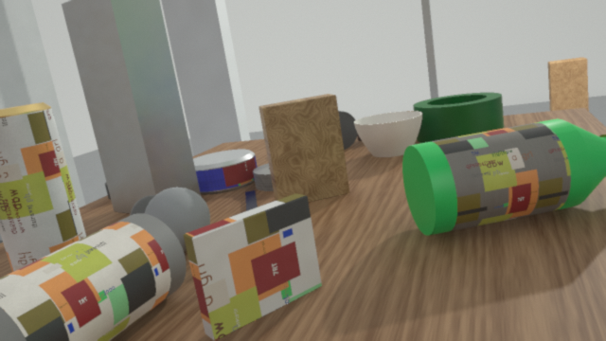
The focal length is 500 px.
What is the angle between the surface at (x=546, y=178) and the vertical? 3°
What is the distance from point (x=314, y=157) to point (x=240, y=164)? 0.13 m
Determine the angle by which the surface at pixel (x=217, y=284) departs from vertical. 0°
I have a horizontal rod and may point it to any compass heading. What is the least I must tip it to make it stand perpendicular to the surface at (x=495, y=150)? 49°
